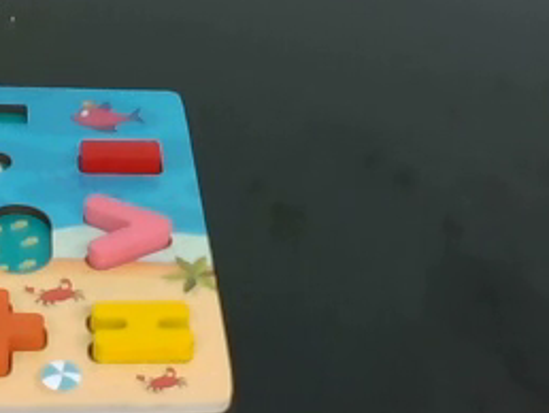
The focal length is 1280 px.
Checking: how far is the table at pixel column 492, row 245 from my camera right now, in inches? approximately 17.3 inches
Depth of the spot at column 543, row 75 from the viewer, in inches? approximately 20.9 inches
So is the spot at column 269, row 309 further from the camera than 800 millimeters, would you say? nope
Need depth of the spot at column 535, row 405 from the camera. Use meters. approximately 0.384 meters
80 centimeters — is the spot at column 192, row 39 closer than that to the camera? yep
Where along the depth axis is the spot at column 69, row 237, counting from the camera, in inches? approximately 15.6 inches
